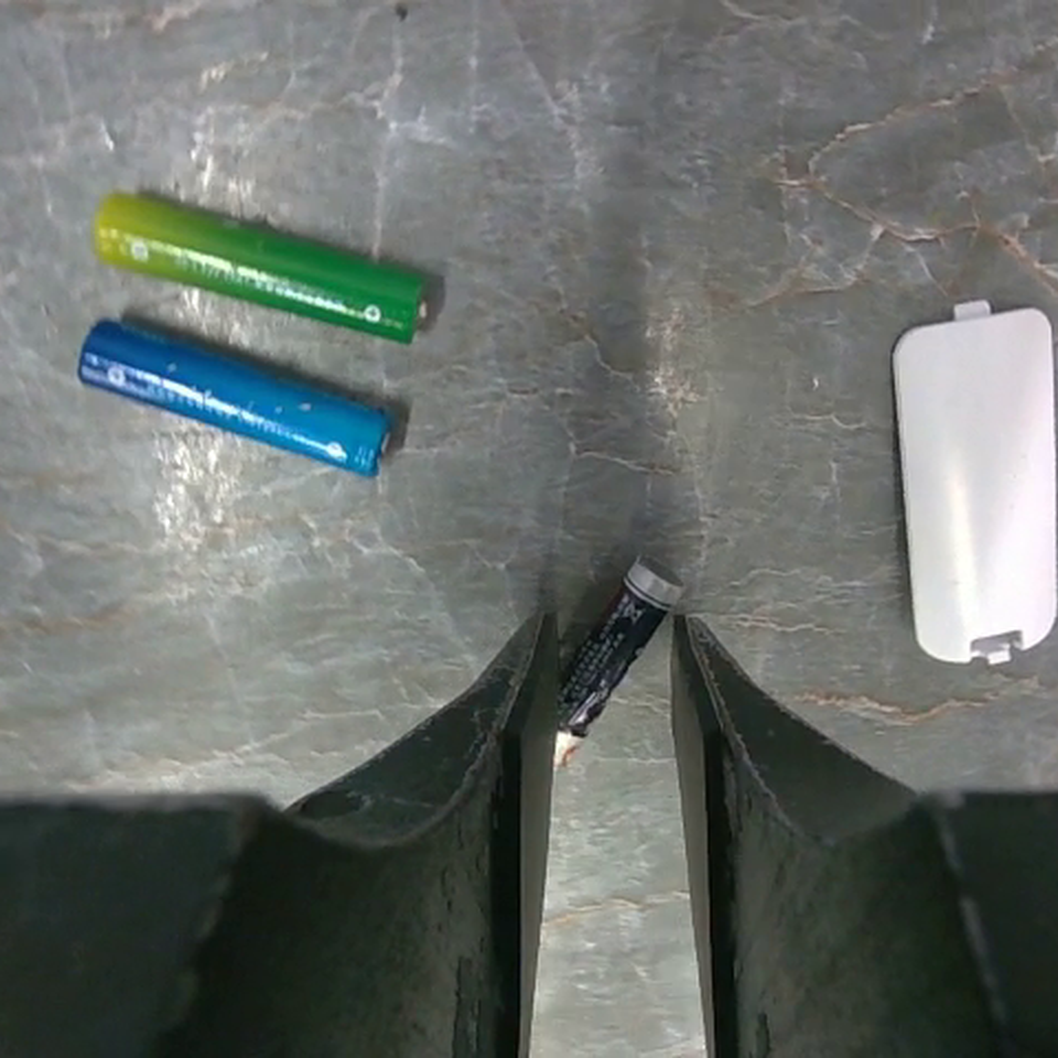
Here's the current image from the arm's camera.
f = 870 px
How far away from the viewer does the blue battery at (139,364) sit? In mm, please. 120 mm
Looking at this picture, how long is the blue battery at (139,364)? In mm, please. 43 mm
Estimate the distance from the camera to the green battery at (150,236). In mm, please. 114 mm
